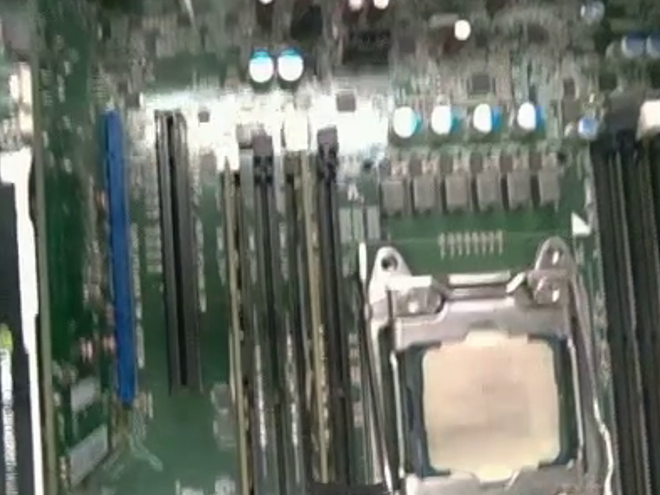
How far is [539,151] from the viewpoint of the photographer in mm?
227

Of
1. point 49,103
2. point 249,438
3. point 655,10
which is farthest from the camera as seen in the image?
point 655,10

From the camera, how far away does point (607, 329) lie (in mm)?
225

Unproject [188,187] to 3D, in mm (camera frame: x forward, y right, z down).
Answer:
(214, -46, -19)

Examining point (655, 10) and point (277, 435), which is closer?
point (277, 435)

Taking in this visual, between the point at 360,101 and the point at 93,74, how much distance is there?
8.5 centimetres

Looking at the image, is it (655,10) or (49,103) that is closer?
(49,103)

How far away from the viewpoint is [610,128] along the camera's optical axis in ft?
0.724

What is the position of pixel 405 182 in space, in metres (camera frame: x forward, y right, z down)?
(0.220, 0.025, -0.021)

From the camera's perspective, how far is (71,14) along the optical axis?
0.560 ft

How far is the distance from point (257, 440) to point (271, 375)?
0.021 metres

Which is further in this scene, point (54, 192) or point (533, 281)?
point (533, 281)

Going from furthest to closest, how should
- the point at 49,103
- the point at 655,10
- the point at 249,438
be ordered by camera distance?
1. the point at 655,10
2. the point at 249,438
3. the point at 49,103

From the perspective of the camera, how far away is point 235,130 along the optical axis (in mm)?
217

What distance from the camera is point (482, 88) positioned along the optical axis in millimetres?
226

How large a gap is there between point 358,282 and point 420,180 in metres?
0.039

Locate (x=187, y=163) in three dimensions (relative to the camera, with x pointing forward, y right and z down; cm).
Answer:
(21.4, -4.6, -2.7)

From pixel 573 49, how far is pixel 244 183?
0.122 m

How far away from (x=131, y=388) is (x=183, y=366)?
0.057 feet

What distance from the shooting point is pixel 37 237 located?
0.466 ft

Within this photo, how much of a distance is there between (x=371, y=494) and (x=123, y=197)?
120 millimetres

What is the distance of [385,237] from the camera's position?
22.0 cm

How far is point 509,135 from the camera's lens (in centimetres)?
22.6
